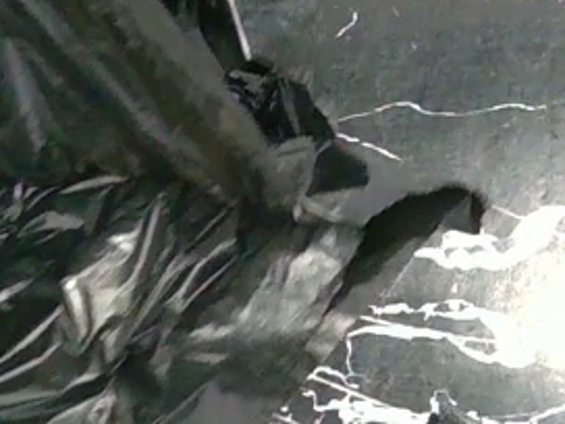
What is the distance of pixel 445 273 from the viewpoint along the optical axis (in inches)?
13.53

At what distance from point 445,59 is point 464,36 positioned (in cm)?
1.2

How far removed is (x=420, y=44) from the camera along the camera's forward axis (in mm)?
364

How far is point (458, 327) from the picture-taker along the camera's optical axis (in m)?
0.338

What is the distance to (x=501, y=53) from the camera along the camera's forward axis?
35.4 cm

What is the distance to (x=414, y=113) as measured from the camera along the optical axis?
35.9cm

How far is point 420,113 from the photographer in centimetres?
35.9

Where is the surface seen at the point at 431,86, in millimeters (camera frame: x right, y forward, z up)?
(62, 360, 52)

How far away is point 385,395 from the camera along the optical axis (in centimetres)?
34.1

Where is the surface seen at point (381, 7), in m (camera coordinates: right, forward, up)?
(0.042, 0.372, 0.088)

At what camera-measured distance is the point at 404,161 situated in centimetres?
35.7

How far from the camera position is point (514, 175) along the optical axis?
344 millimetres

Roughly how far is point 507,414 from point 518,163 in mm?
102

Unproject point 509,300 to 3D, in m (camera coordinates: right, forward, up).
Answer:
(0.092, 0.335, -0.036)
